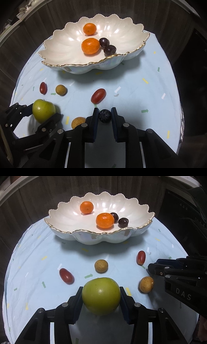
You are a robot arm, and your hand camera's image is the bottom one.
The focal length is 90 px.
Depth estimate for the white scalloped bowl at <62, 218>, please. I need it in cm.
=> 22.4 cm.
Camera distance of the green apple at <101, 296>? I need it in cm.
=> 8.2 cm.
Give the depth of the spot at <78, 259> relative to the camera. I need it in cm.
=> 16.8 cm.
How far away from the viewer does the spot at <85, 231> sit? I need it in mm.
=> 110 mm.
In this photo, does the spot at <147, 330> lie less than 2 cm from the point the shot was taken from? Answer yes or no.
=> No.
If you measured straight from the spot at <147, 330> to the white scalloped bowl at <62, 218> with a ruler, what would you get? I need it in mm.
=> 302 mm.
